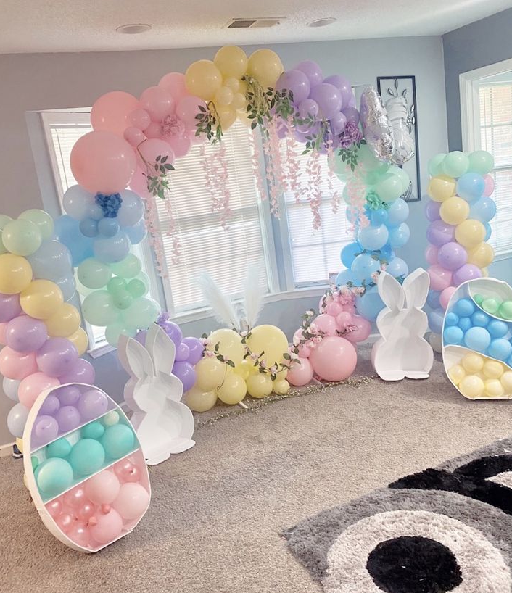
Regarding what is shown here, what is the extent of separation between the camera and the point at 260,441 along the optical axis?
3182mm

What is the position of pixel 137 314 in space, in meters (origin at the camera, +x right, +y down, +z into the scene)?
(-0.65, 0.10, 3.10)

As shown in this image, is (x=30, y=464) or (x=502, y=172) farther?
(x=502, y=172)

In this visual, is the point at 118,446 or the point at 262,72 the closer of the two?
the point at 118,446

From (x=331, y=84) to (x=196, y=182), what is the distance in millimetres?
1310

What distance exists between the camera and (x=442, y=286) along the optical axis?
12.5ft

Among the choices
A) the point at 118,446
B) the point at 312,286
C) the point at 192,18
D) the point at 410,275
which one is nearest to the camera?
the point at 118,446

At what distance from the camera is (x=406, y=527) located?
7.40 feet

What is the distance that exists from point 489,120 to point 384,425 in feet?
9.50

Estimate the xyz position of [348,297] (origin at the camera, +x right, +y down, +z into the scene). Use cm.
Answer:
(64, 1, 393)

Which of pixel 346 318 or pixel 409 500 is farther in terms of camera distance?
pixel 346 318

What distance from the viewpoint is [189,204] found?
422 cm

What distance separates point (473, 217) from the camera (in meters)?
3.76

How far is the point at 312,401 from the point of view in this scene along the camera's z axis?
3644 millimetres

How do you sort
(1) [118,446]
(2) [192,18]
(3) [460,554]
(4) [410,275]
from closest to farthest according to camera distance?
(3) [460,554] < (1) [118,446] < (2) [192,18] < (4) [410,275]

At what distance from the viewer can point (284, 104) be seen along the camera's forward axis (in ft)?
10.6

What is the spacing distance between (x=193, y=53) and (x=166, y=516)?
2.90 metres

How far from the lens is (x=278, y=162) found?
3397mm

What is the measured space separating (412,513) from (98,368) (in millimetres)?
2242

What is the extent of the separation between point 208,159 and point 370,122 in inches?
41.0

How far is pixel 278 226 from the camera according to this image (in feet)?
14.7

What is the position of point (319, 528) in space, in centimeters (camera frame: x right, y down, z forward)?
(26, 96, 233)

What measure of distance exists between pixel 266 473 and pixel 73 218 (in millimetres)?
1641
